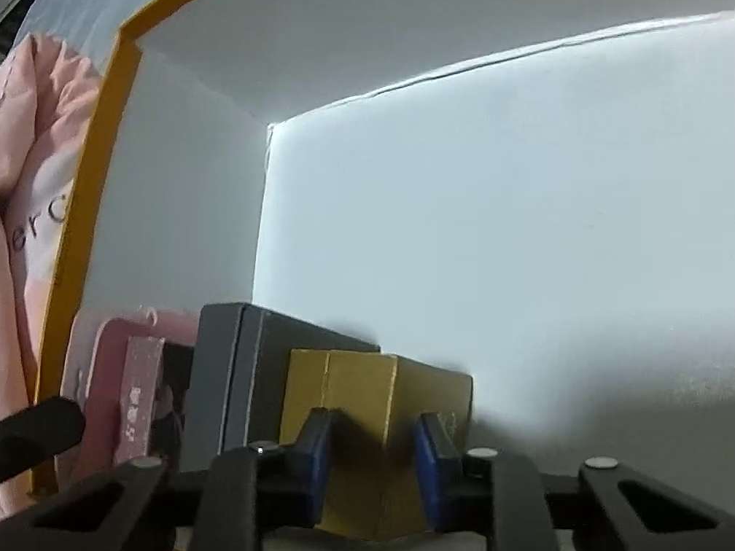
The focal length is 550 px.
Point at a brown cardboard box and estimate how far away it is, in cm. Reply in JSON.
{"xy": [382, 393], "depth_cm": 13.9}
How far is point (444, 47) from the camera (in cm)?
23.5
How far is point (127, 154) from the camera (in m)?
0.230
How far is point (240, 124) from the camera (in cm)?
29.4
